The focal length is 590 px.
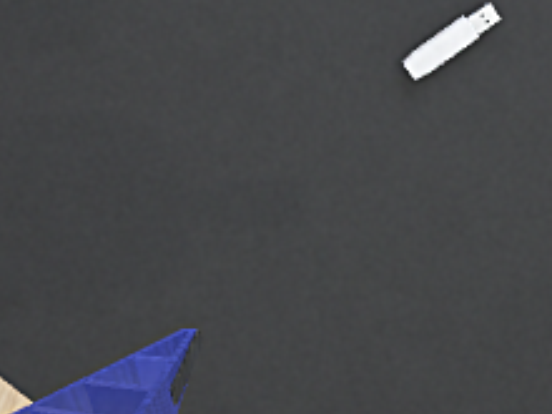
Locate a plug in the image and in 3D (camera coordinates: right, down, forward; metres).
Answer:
(450,41), at (0.070, -0.068, 0.225)

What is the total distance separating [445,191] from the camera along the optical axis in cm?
26.4

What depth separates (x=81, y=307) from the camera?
0.32m

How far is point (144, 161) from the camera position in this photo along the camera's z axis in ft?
0.92

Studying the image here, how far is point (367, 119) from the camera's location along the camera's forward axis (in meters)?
0.26

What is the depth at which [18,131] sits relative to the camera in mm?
284

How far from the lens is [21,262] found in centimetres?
31.6

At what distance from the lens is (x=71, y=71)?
0.27 m
